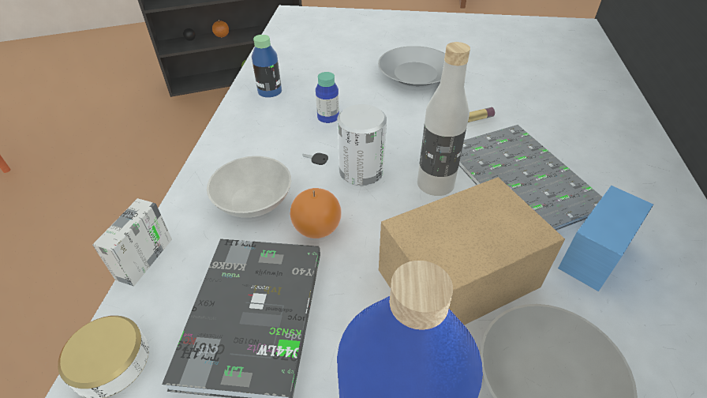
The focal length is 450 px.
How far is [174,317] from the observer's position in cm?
55.8

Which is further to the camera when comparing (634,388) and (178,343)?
(178,343)

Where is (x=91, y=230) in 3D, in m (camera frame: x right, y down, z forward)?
(-0.944, 0.112, 1.623)

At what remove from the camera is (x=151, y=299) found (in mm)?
576

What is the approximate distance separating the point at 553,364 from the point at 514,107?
527 mm

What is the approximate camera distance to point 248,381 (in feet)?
1.580

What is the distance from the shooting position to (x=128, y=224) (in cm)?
56.7

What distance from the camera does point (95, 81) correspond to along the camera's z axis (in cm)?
235.5

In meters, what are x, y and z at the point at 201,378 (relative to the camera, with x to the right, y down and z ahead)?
(-0.163, 0.193, 0.484)

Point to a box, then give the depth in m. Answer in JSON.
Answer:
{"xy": [133, 242], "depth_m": 0.570}

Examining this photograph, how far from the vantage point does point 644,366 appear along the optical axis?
510 millimetres

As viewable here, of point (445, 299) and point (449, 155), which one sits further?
point (449, 155)

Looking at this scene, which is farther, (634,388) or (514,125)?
(514,125)

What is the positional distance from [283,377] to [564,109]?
72.0cm

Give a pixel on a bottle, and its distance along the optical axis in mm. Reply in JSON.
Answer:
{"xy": [327, 98], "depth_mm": 809}

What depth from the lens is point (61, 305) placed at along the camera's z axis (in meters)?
1.403

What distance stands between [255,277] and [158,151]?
5.148ft

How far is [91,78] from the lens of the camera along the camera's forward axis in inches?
93.62

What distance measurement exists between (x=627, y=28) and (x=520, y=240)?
762mm
